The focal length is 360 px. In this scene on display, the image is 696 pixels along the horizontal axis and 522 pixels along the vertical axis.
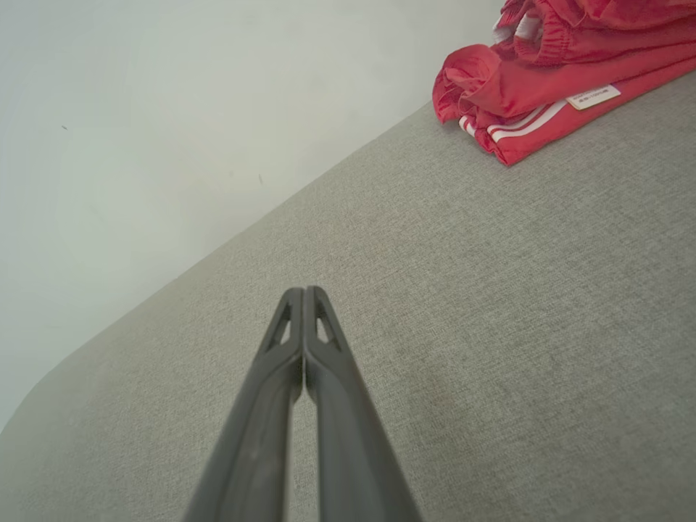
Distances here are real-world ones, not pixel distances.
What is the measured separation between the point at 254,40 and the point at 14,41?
0.336 m

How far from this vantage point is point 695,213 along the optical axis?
0.165 metres

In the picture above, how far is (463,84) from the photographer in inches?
11.88

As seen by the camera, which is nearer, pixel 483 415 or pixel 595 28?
pixel 483 415

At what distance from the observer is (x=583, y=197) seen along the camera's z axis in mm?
202

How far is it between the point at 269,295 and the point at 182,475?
0.475 ft

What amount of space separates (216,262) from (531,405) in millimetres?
369

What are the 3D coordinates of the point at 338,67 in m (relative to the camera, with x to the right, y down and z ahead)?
(-0.014, -0.281, 0.532)

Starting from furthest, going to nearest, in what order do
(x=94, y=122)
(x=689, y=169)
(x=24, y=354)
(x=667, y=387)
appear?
(x=24, y=354) → (x=94, y=122) → (x=689, y=169) → (x=667, y=387)

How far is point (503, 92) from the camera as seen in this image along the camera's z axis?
0.841 ft

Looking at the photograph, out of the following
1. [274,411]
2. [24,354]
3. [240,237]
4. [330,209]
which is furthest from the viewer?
[24,354]

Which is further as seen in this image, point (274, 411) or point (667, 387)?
point (667, 387)

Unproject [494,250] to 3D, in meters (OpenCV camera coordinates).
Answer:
(0.083, -0.006, 0.208)

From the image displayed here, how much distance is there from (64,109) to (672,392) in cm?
71.6

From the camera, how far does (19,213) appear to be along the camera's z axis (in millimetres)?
571

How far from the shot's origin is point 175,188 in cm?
58.8

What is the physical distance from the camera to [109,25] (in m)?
0.464

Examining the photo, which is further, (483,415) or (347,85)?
(347,85)

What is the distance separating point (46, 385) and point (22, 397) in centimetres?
51.8

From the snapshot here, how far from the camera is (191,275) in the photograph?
17.18 inches

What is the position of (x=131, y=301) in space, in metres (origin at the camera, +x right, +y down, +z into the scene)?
(-0.449, 0.084, 0.692)

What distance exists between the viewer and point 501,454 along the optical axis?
139 millimetres

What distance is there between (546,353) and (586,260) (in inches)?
2.06
